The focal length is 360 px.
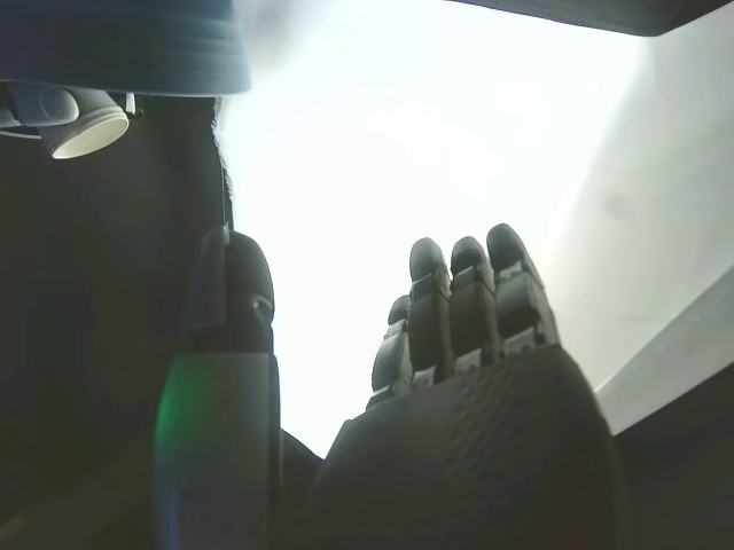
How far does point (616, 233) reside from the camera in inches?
9.94

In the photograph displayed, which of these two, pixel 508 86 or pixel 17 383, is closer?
pixel 508 86

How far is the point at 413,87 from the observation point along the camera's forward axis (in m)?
0.31

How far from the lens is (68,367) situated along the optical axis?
0.68 metres

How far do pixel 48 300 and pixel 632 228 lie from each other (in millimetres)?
841

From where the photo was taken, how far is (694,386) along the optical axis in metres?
0.26

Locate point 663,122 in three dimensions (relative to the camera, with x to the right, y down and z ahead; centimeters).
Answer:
(16.7, -9.6, 21.2)

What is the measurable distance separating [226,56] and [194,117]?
16.84 inches

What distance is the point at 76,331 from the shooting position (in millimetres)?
655

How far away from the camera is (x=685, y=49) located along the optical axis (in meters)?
0.19

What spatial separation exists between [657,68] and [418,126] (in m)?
0.18

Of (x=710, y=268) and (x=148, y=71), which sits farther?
(x=710, y=268)

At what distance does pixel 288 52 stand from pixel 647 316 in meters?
0.43

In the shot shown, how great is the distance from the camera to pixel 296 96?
15.99 inches

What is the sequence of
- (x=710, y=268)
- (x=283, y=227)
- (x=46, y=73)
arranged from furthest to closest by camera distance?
1. (x=283, y=227)
2. (x=710, y=268)
3. (x=46, y=73)

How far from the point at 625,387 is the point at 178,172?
0.67 m

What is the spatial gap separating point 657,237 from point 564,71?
12.8 centimetres

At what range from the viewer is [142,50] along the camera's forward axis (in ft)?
0.49

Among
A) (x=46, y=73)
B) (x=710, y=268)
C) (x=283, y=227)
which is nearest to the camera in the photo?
(x=46, y=73)

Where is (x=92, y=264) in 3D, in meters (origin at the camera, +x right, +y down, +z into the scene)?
(-0.517, -0.025, 0.606)

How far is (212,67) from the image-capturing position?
0.17 m

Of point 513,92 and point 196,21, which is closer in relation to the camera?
point 196,21

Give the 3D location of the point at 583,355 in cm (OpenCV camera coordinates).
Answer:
(16.3, 6.5, 30.1)
